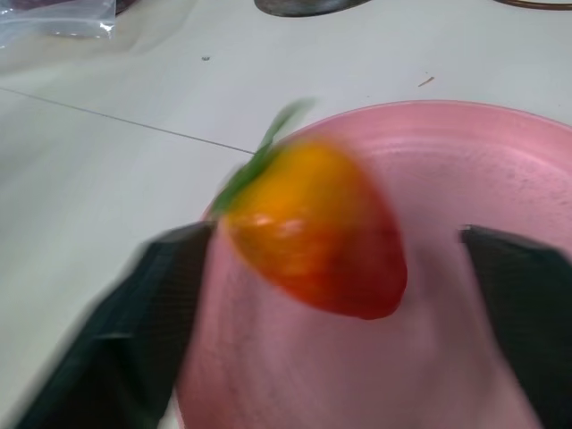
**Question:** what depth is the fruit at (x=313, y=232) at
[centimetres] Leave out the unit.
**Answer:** 9.8

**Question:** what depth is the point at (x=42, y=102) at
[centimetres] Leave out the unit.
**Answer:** 40.1

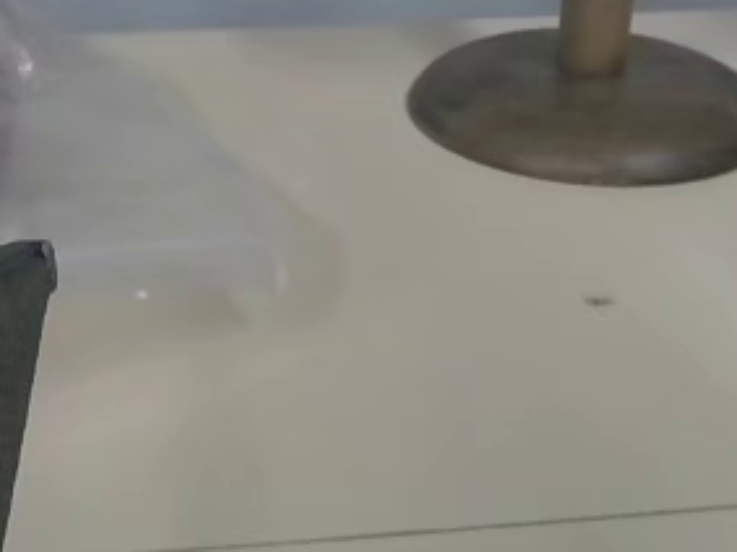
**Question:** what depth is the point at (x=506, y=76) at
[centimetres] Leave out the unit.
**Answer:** 47.7

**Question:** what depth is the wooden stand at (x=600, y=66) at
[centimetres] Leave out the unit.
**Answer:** 47.2

